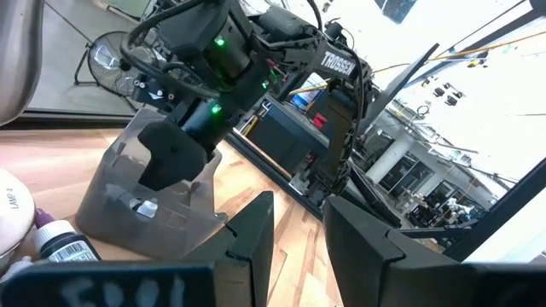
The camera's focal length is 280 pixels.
camera to the spot at (464, 240) distance pls Answer: 669 millimetres
camera to the spot at (486, 72) distance pls Answer: 3335 millimetres
camera to the spot at (364, 216) distance pls Answer: 83 millimetres
camera to the spot at (436, 97) distance pls Answer: 3636 millimetres
camera to the spot at (319, 186) distance pls Answer: 762 millimetres
camera to the spot at (78, 130) distance pls Answer: 396 millimetres
I'd like the distance from the camera to the spot at (235, 246). Answer: 64 millimetres
The spot at (235, 246) from the spot at (78, 130), distance? Answer: 437 millimetres
